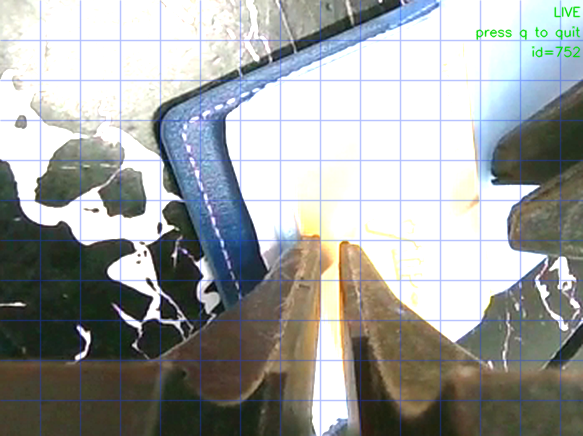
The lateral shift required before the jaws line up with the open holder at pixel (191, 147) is 27 mm to the left.
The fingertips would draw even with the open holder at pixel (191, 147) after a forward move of 6 mm.
